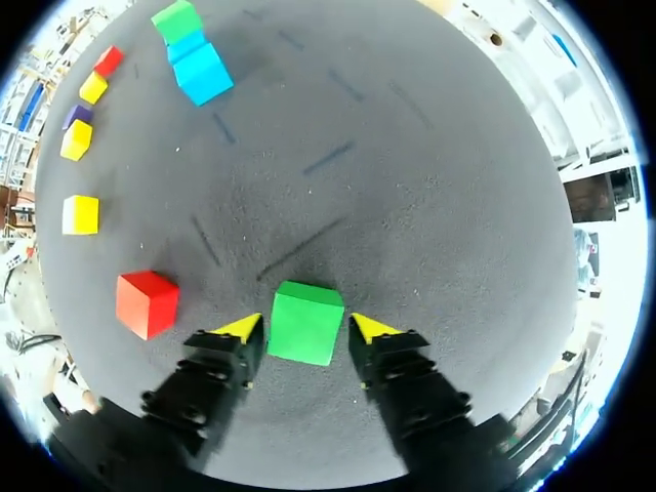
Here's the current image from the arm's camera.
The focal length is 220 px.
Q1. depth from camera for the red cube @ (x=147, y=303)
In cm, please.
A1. The red cube @ (x=147, y=303) is at a depth of 8.6 cm.

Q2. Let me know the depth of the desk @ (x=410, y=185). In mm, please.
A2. From the viewpoint of this photo, the desk @ (x=410, y=185) is 116 mm away.

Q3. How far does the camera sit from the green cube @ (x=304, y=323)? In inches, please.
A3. The distance between the lens and the green cube @ (x=304, y=323) is 3.3 in.

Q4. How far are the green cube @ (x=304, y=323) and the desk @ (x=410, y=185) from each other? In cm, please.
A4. The green cube @ (x=304, y=323) and the desk @ (x=410, y=185) are 9.5 cm apart.

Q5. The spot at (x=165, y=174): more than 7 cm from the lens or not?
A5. yes

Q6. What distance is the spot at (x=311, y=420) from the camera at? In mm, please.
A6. Measured from the camera, the spot at (x=311, y=420) is 115 mm away.

